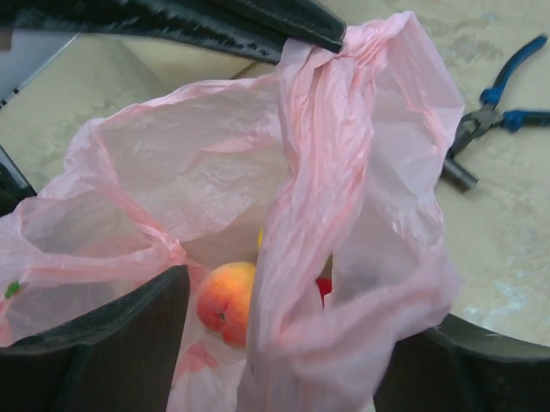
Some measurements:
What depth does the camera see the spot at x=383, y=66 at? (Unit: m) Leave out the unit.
0.095
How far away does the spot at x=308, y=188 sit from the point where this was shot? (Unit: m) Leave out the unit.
0.077
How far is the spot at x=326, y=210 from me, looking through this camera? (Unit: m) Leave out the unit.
0.076
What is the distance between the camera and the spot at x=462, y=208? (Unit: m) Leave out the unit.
0.381
